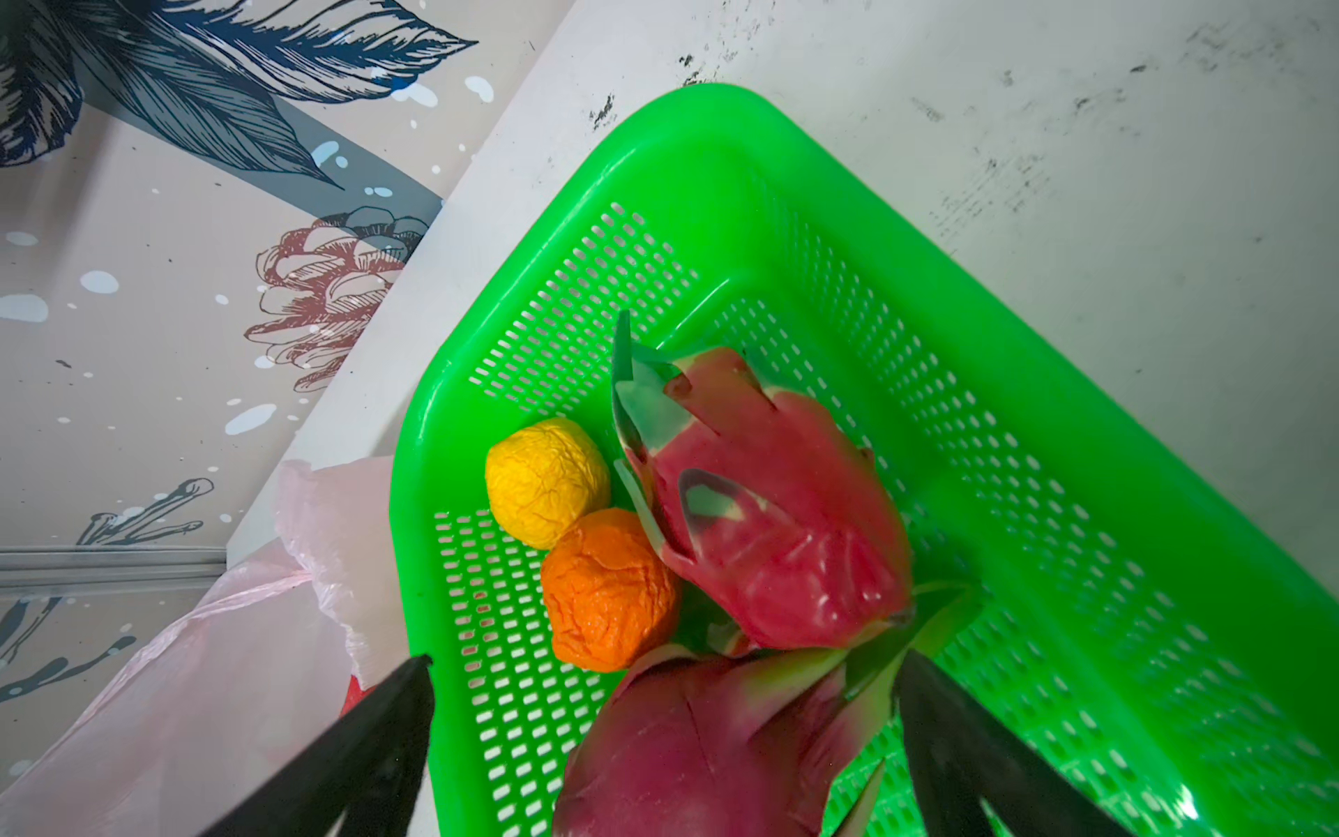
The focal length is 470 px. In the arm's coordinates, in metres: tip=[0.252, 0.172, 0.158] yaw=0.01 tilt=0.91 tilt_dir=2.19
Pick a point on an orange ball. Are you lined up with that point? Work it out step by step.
Orange ball: at (611, 591)
Spot straight below the gripper: (788, 627)
Error right in the picture ≈ -0.089 m
Error up in the picture ≈ 0.004 m
Picture right, in the arm's axes = (cos(yaw), sin(yaw)) = (cos(0.01), sin(0.01)) = (1.000, 0.010)
Picture up, in the arm's axes = (-sin(yaw), cos(yaw)) = (-0.010, 1.000)
Move = error right × picture right + error up × picture up = -0.089 × (1.000, 0.010) + 0.004 × (-0.010, 1.000) = (-0.089, 0.003) m
Target = tip + move = (0.252, 0.172) + (-0.089, 0.003) = (0.163, 0.175) m
Distance to move = √((-0.089)² + 0.003²) = 0.089 m
Lined up (within 0.02 m)? 0.089 ≥ 0.02, so no
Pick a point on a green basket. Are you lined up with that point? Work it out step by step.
Green basket: at (1151, 646)
Spot straight below the gripper: (788, 627)
Error right in the picture ≈ 0.087 m
Error up in the picture ≈ -0.002 m
Picture right, in the arm's axes = (cos(yaw), sin(yaw)) = (cos(0.01), sin(0.01)) = (1.000, 0.010)
Picture up, in the arm's axes = (-sin(yaw), cos(yaw)) = (-0.010, 1.000)
Move = error right × picture right + error up × picture up = 0.087 × (1.000, 0.010) + (-0.002) × (-0.010, 1.000) = (0.087, -0.001) m
Target = tip + move = (0.252, 0.172) + (0.087, -0.001) = (0.339, 0.171) m
Distance to move = √(0.087² + (-0.001)²) = 0.087 m
Lined up (within 0.02 m)? 0.087 ≥ 0.02, so no
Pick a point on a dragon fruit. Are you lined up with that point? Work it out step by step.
Dragon fruit: at (760, 498)
Spot straight below the gripper: (788, 627)
Error right in the picture ≈ 0.000 m
Error up in the picture ≈ 0.036 m
Picture right, in the arm's axes = (cos(yaw), sin(yaw)) = (cos(0.01), sin(0.01)) = (1.000, 0.010)
Picture up, in the arm's axes = (-sin(yaw), cos(yaw)) = (-0.010, 1.000)
Move = error right × picture right + error up × picture up = 0.000 × (1.000, 0.010) + 0.036 × (-0.010, 1.000) = (0.000, 0.036) m
Target = tip + move = (0.252, 0.172) + (0.000, 0.036) = (0.252, 0.208) m
Distance to move = √(0.000² + 0.036²) = 0.036 m
Lined up (within 0.02 m)? 0.036 ≥ 0.02, so no
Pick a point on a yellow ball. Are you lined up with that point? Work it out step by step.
Yellow ball: at (546, 475)
Spot straight below the gripper: (788, 627)
Error right in the picture ≈ -0.140 m
Error up in the picture ≈ 0.056 m
Picture right, in the arm's axes = (cos(yaw), sin(yaw)) = (cos(0.01), sin(0.01)) = (1.000, 0.010)
Picture up, in the arm's axes = (-sin(yaw), cos(yaw)) = (-0.010, 1.000)
Move = error right × picture right + error up × picture up = -0.140 × (1.000, 0.010) + 0.056 × (-0.010, 1.000) = (-0.141, 0.055) m
Target = tip + move = (0.252, 0.172) + (-0.141, 0.055) = (0.111, 0.227) m
Distance to move = √((-0.141)² + 0.055²) = 0.151 m
Lined up (within 0.02 m)? 0.151 ≥ 0.02, so no
